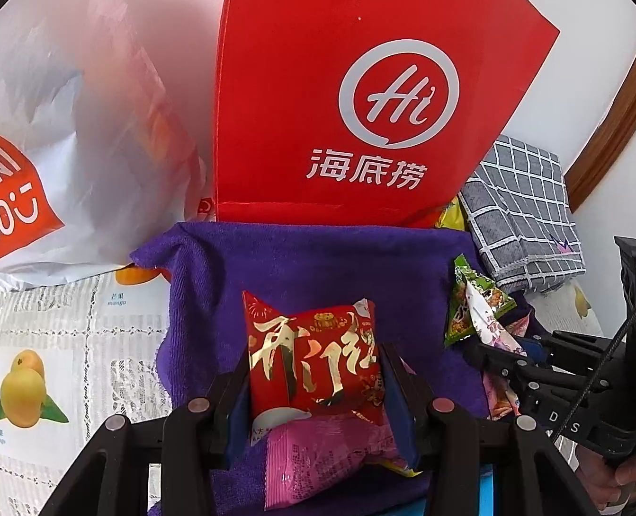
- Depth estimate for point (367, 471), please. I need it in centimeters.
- 14.8 centimeters from the camera.
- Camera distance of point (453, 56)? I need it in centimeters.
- It's about 13.6 centimeters away.
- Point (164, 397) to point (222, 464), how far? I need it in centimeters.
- Best guess: 13.6 centimeters.
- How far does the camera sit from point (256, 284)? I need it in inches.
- That's 8.9 inches.
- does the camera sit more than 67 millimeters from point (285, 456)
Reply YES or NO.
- YES
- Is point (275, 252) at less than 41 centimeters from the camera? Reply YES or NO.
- YES
